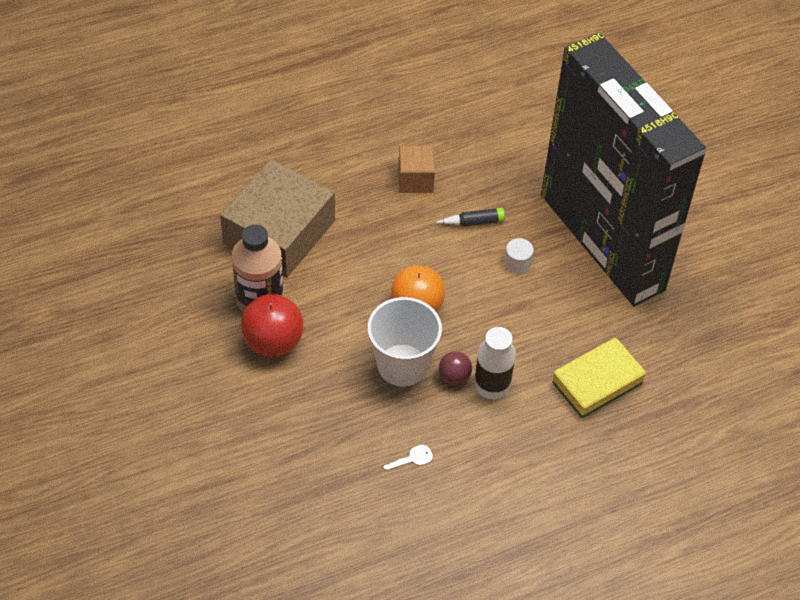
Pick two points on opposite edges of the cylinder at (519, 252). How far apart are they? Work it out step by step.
Physical span: about 4.2 cm
Opposite edges: (516, 273), (521, 239)
Span in pixels = sqrt((521 - 516)^2 + (273 - 239)^2) = 34 px
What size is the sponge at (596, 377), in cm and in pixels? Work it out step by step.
Physical span: about 9.6 cm
Opposite edges: (564, 397), (632, 357)
Span in pixels = sqrt((632 - 564)^2 + (397 - 357)^2) = 79 px
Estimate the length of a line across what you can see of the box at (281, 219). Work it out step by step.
Physical span: about 11.1 cm
Opposite edges: (244, 188), (312, 246)
Span in pixels = sqrt((312 - 244)^2 + (246 - 188)^2) = 89 px
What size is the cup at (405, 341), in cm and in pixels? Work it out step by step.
Physical span: about 10.2 cm
Opposite edges: (405, 298), (405, 385)
Span in pixels = 385 - 298 = 87 px
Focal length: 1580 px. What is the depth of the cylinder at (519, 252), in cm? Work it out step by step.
Distance = focal length * physical span / span in pixels = 1580 * 4.2 / 34 = 195.2 cm
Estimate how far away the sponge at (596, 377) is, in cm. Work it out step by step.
Distance = focal length * physical span / span in pixels = 1580 * 9.6 / 79 = 192.0 cm
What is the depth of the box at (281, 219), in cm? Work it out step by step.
Distance = focal length * physical span / span in pixels = 1580 * 11.1 / 89 = 197.1 cm
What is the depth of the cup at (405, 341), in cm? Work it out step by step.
Distance = focal length * physical span / span in pixels = 1580 * 10.2 / 87 = 185.2 cm
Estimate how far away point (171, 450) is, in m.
1.81
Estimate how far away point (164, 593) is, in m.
1.71
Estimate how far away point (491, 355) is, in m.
1.80
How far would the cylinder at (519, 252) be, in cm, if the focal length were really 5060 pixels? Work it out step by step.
Distance = focal length * physical span / span in pixels = 5060 * 4.2 / 34 = 625.1 cm
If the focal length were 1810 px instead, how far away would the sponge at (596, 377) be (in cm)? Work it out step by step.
Distance = focal length * physical span / span in pixels = 1810 * 9.6 / 79 = 219.9 cm
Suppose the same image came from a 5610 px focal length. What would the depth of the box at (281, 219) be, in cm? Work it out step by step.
Distance = focal length * physical span / span in pixels = 5610 * 11.1 / 89 = 699.7 cm
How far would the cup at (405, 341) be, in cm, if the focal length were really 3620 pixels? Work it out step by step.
Distance = focal length * physical span / span in pixels = 3620 * 10.2 / 87 = 424.4 cm
